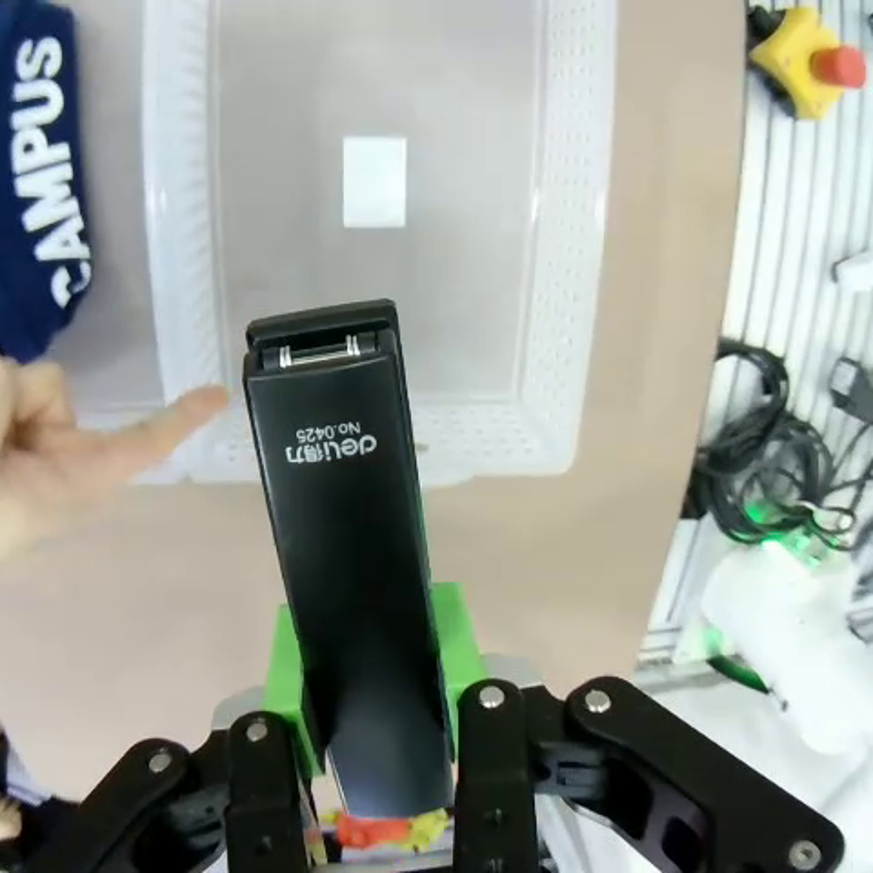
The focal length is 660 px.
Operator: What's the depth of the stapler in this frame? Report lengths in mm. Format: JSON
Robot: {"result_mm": 118}
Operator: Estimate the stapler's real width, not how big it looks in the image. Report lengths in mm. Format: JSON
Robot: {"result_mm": 26}
